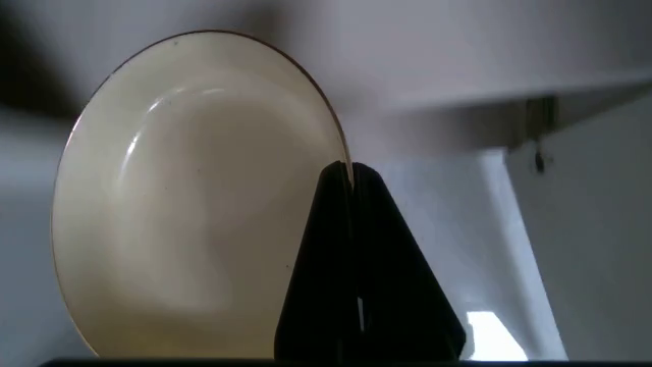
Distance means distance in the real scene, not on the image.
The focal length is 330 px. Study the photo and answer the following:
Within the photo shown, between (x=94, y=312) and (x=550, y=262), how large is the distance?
1.523 ft

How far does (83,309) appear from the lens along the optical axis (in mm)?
147

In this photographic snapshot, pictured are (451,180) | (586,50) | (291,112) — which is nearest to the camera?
(291,112)

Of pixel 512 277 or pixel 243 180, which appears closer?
pixel 243 180

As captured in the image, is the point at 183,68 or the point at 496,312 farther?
the point at 496,312

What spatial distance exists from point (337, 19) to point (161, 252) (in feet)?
0.68

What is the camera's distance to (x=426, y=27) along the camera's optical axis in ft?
0.79

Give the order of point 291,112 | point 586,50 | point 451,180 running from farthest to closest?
point 451,180 → point 586,50 → point 291,112

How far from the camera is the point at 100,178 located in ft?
0.54

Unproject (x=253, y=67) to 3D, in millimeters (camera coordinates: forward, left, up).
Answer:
(149, 33, 52)

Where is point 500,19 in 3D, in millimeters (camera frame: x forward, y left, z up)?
(229, -121, 114)

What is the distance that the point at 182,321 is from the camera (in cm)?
15.8

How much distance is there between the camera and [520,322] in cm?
55.8

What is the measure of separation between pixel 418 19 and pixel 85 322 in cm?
26.9

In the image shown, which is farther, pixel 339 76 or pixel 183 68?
pixel 339 76

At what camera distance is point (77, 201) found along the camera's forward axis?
0.16m

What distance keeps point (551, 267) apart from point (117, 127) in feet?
1.55

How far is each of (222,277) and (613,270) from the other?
32.6 centimetres

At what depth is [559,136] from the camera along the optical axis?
35.2 cm

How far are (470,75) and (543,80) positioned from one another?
46mm

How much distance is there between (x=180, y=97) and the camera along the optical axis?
0.528 feet

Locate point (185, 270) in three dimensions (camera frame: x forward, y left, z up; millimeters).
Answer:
(165, 70, -43)

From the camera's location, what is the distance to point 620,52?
0.21 metres
